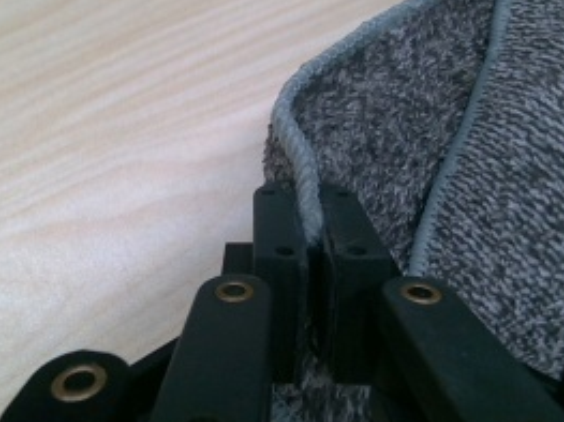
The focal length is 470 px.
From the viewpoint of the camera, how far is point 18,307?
131mm

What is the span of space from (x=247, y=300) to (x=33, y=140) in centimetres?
12.4

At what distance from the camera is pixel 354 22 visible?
0.649 ft

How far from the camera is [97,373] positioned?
0.197 ft

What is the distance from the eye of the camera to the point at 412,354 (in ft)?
0.205

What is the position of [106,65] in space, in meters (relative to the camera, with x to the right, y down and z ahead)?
(-0.068, -0.056, 0.174)

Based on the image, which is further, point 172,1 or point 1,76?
point 172,1

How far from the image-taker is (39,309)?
131mm

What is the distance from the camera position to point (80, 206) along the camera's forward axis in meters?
0.147

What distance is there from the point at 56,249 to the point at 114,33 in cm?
9.4

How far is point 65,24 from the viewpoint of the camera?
0.182m

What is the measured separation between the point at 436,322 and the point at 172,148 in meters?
0.117

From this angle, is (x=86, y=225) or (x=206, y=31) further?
(x=206, y=31)

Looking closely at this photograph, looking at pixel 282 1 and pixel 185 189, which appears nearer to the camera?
pixel 185 189

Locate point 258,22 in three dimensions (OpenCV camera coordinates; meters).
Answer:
(-0.010, -0.079, 0.192)

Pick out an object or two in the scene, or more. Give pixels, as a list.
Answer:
- cloth (537, 176)

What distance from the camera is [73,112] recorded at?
0.163 metres

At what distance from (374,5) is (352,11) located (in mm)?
11
